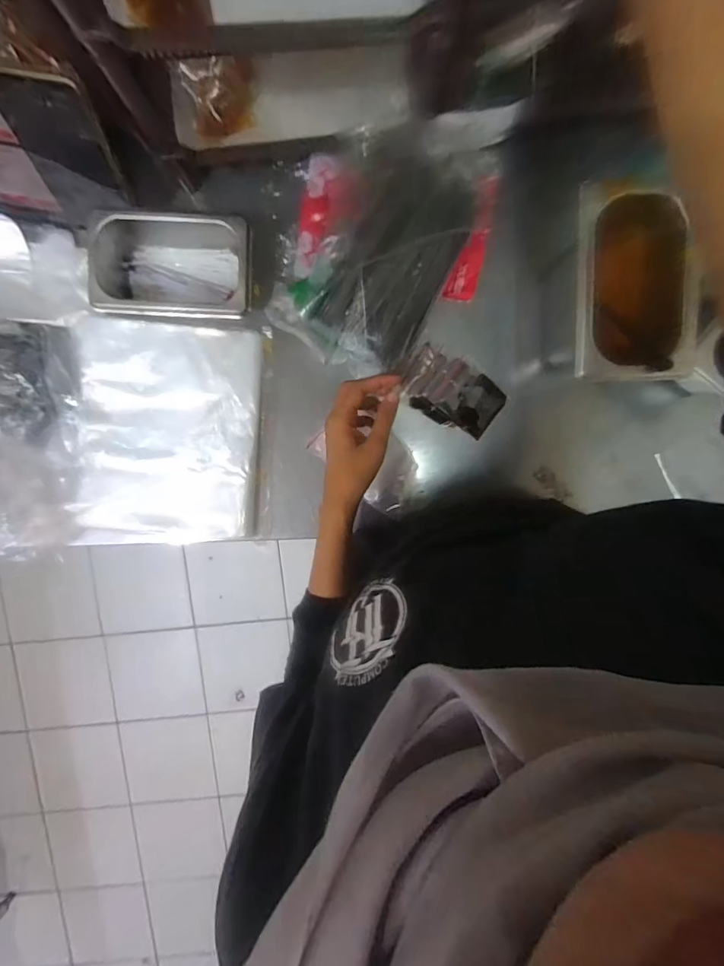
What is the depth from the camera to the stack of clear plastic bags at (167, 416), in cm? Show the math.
Edge pixels: (168, 324), (168, 544)
True size across the view ≈ 26.9 cm
Size in the image = 544 − 324 = 220 px
Focal length ≈ 450 px
Depth = focal length × true size ÷ size in the image = 450 × 26.9 ÷ 220 = 55.0 cm
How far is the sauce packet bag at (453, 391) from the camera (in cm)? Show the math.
Edge pixels: (405, 364), (494, 419)
True size across the view ≈ 12.7 cm
Size in the image = √((494 − 405)² + (419 − 364)²) = 105 px
Depth = focal length × true size ÷ size in the image = 450 × 12.7 ÷ 105 = 54.4 cm
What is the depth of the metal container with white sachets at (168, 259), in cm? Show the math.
Edge pixels: (87, 262), (250, 269)
True size across the view ≈ 18.6 cm
Size in the image = √((250 − 87)² + (269 − 262)²) = 163 px
Depth = focal length × true size ÷ size in the image = 450 × 18.6 ÷ 163 = 51.3 cm
